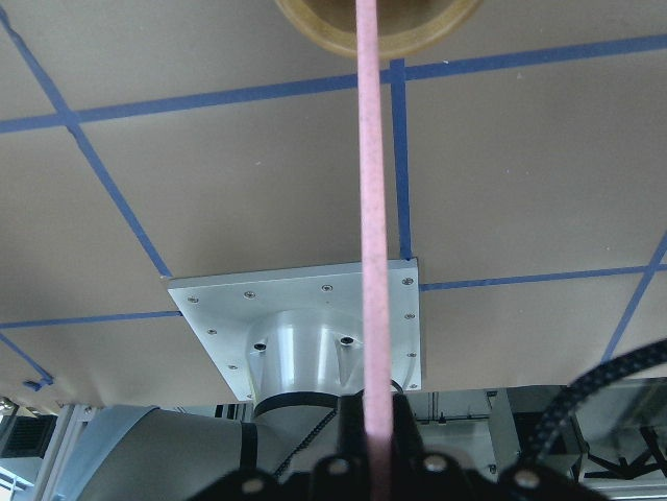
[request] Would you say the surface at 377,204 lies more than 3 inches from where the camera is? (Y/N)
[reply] Y
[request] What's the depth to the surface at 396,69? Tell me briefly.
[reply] That's 12.7 inches.
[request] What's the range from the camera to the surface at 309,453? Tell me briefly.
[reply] It's 17.1 inches away.
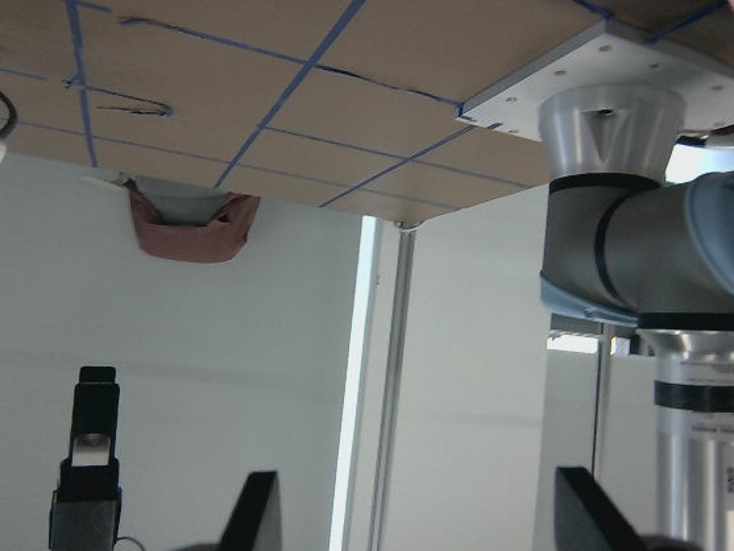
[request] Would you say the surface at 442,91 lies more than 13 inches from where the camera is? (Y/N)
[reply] Y
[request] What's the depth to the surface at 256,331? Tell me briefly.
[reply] That's 99.0 inches.
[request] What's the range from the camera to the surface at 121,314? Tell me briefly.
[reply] It's 93.3 inches away.
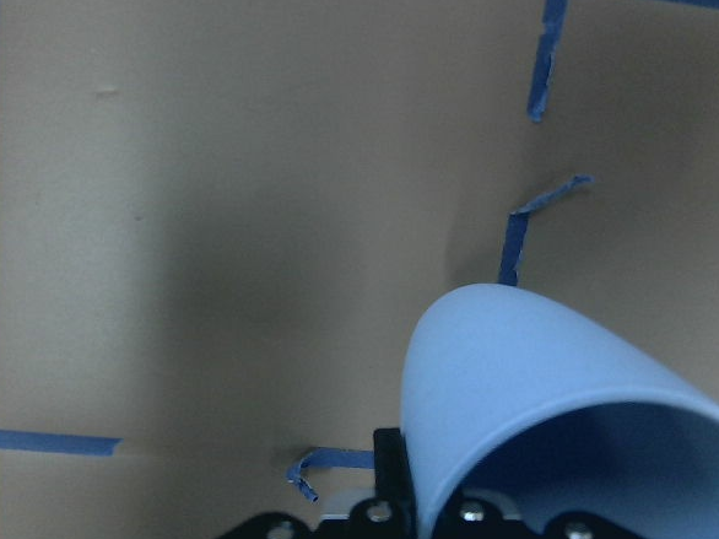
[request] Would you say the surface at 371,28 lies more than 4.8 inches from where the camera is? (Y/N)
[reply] Y
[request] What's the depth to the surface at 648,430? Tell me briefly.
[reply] That's 6.6 inches.
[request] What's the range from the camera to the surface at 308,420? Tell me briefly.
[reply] It's 11.1 inches away.
